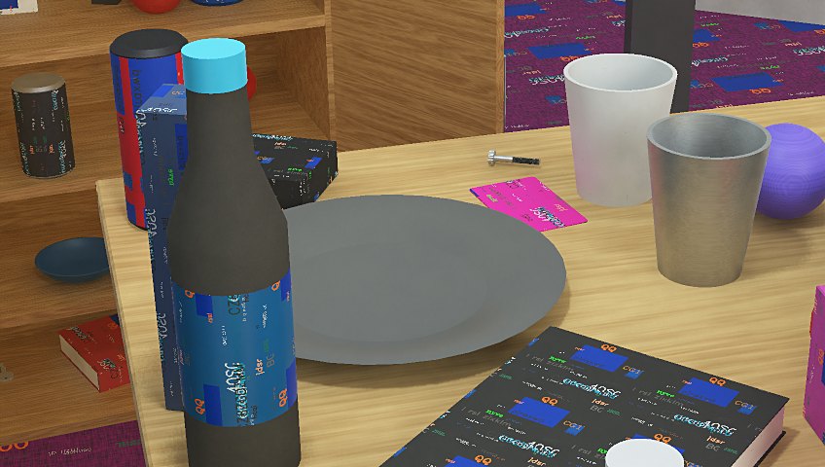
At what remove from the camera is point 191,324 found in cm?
76.8

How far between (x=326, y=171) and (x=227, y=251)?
40.3 centimetres

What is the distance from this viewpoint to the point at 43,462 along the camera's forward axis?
203.1 centimetres

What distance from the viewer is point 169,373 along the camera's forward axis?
0.86 meters

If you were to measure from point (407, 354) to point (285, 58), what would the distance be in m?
1.36

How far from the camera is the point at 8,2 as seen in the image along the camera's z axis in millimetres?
1988

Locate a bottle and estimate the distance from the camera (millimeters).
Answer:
(231, 278), 751 millimeters

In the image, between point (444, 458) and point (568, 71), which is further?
point (568, 71)

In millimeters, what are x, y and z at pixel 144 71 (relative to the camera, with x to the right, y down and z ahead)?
(-178, -107, 1030)

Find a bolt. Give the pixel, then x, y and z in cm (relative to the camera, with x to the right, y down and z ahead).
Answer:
(509,159), at (7.3, -5.6, 117.4)

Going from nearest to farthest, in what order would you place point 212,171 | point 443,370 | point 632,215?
point 212,171, point 443,370, point 632,215

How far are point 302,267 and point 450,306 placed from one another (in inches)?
4.45

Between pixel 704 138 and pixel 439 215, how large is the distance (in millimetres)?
188

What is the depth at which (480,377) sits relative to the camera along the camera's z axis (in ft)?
2.96

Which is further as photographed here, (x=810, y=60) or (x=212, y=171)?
(x=810, y=60)

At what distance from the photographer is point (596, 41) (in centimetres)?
350.8

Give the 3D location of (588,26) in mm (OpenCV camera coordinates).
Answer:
(407, -479, 3603)

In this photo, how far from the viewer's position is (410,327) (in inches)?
37.40

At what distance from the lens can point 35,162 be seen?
1.94 m
